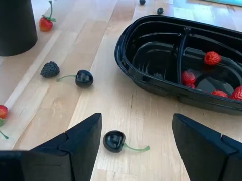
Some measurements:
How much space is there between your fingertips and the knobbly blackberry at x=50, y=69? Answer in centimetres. 18.1 cm
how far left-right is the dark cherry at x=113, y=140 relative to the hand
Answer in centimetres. Left 2.2 cm
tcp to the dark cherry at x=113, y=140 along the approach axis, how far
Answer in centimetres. 5.4 cm
